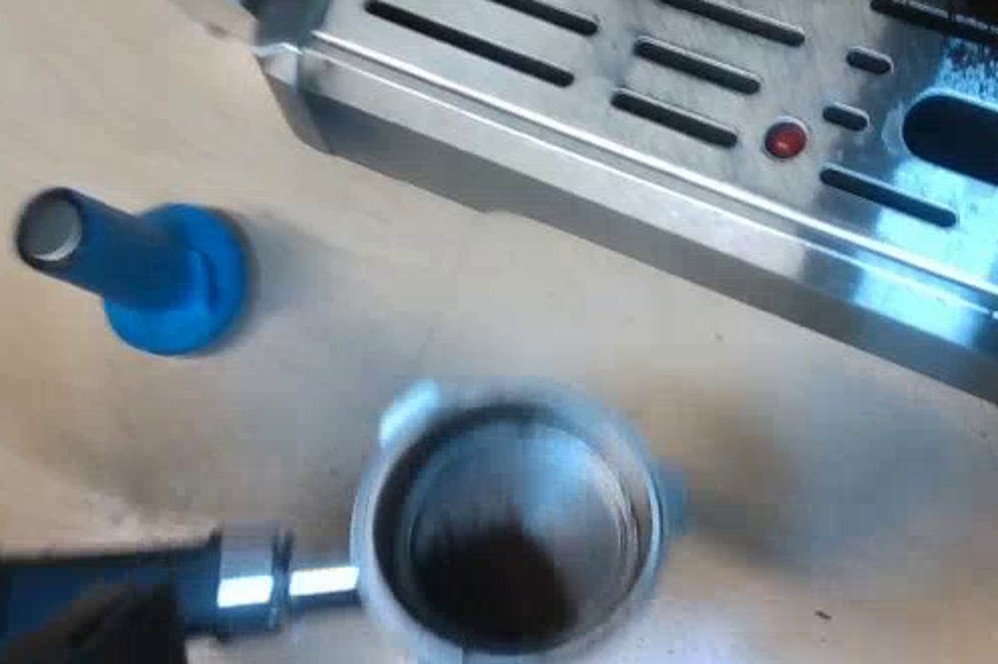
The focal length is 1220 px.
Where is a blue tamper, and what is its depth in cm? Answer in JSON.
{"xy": [157, 273], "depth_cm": 37.9}
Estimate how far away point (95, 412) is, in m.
0.413
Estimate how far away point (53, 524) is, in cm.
40.9
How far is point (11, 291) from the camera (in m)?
0.427
